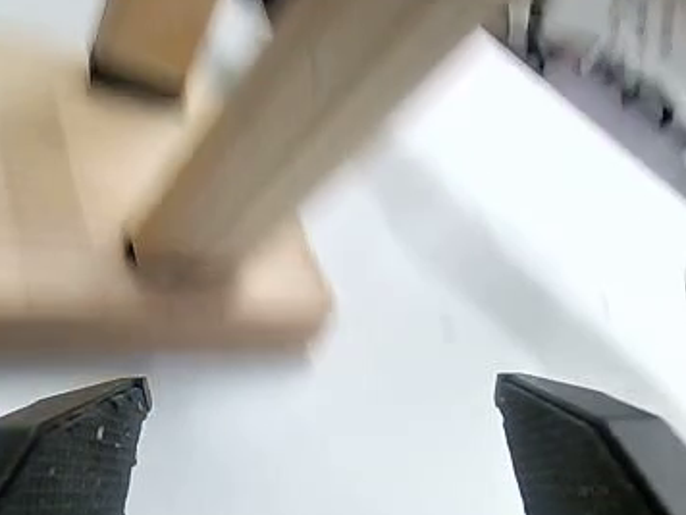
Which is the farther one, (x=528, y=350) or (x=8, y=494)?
(x=528, y=350)

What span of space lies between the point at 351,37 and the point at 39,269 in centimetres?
10.5

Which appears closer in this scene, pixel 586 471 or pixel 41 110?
pixel 586 471

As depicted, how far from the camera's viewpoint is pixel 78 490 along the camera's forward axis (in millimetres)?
71

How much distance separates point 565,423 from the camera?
0.246ft

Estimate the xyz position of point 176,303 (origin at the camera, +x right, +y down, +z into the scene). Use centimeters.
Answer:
(-5.2, 1.4, 18.0)

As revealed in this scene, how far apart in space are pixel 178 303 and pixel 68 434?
11.3 cm

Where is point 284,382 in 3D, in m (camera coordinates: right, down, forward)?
(-0.020, 0.043, 0.196)

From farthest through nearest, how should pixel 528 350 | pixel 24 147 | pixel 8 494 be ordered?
pixel 528 350
pixel 24 147
pixel 8 494

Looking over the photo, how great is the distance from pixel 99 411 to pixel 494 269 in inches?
11.09

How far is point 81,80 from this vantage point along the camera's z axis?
0.772 feet

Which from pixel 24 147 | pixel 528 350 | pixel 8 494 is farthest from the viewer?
pixel 528 350

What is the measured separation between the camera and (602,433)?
68 mm

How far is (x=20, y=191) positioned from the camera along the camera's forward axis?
0.590ft

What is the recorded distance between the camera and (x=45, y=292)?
0.522 ft

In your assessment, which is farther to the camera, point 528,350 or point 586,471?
point 528,350

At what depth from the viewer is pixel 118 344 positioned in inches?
6.86

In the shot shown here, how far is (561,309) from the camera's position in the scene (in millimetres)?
337

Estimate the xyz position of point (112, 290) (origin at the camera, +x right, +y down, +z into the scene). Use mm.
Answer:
(-69, 10, 171)

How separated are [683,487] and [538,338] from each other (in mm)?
256

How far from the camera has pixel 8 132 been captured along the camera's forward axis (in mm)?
195

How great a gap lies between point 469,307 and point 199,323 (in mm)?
154
